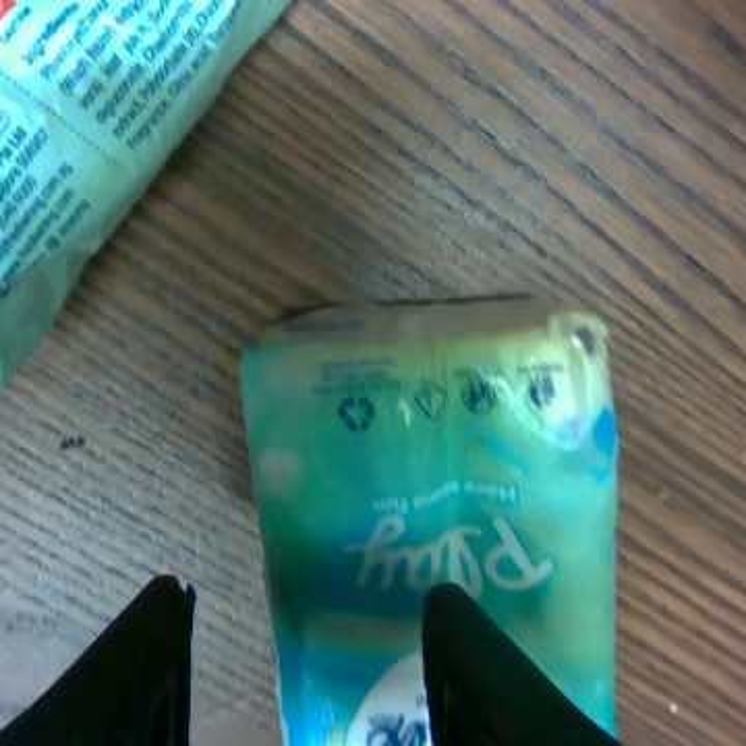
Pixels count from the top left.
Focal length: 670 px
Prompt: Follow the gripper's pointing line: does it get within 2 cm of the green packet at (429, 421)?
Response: No

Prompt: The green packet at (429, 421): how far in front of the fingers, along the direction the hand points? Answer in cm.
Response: 0.5

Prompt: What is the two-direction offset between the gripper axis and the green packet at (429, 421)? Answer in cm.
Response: right: 1.4, up: 2.9

